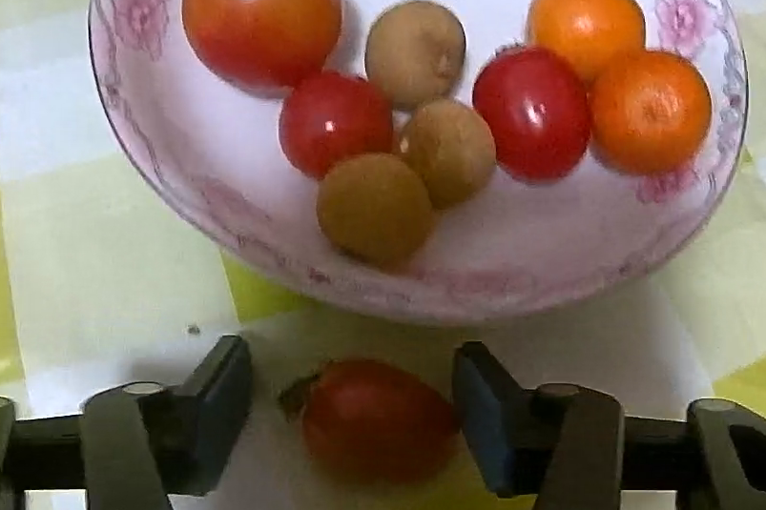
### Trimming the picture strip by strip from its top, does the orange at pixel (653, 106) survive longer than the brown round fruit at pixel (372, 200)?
No.

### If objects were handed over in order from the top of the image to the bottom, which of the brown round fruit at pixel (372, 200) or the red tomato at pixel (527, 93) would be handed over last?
The brown round fruit.

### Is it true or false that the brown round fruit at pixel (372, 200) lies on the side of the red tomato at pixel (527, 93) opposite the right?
True.

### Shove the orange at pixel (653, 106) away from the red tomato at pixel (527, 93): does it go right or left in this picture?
Right.

